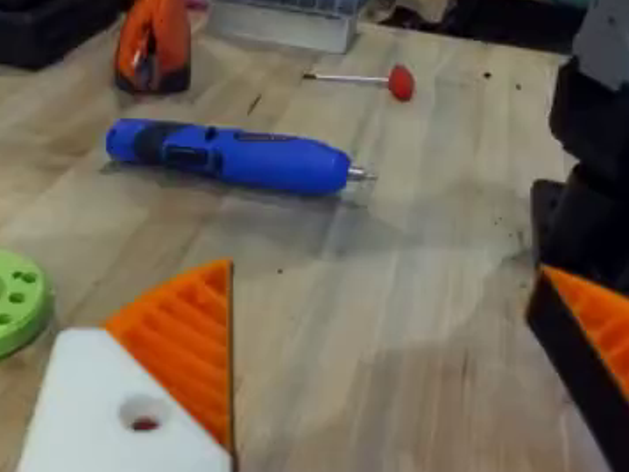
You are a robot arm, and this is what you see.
Q1. how wide the screwdriver near (271, 161) is, in inches?
A1. ~1.6 inches

Q2. Quick one: depth of the screwdriver near (271, 161), in inches?
A2. ~20.2 inches

Q3. Whats the length of the screwdriver near (271, 161)
Use inches.
A3. ~9.2 inches

